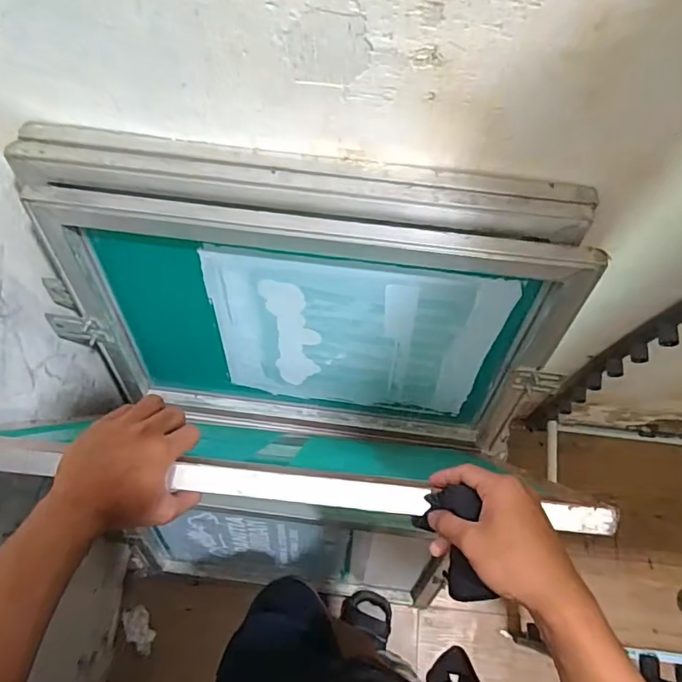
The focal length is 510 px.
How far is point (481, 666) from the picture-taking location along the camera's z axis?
1.159m

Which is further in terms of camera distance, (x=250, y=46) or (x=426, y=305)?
(x=426, y=305)

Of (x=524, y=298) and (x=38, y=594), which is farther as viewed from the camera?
(x=524, y=298)

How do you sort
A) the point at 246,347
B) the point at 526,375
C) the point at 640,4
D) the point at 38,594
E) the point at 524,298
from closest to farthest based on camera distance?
the point at 38,594, the point at 640,4, the point at 524,298, the point at 526,375, the point at 246,347

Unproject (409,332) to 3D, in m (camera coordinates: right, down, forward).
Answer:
(0.099, -0.012, 0.730)

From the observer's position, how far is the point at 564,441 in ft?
4.537

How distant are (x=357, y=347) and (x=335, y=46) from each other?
0.417 meters

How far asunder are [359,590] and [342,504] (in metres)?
0.832

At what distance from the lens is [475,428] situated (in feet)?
2.964

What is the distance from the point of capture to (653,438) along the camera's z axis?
4.534 feet

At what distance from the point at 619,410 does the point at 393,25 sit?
1186 mm

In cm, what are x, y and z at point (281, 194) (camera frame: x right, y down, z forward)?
(-6.8, -16.9, 58.2)

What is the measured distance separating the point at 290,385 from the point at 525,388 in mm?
377

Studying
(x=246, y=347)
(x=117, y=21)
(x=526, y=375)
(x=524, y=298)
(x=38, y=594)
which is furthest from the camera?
(x=246, y=347)

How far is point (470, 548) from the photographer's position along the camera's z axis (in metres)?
0.398

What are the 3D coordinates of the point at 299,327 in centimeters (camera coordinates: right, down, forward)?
(-6.1, -2.0, 74.6)

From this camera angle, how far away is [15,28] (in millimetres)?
501

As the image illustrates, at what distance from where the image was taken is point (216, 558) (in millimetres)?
1191

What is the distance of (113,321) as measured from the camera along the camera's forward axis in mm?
777

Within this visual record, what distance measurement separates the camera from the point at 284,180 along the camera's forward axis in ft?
1.889

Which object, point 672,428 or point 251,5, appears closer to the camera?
point 251,5

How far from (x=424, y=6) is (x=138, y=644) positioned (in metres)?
1.355

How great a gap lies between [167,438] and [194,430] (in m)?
0.036
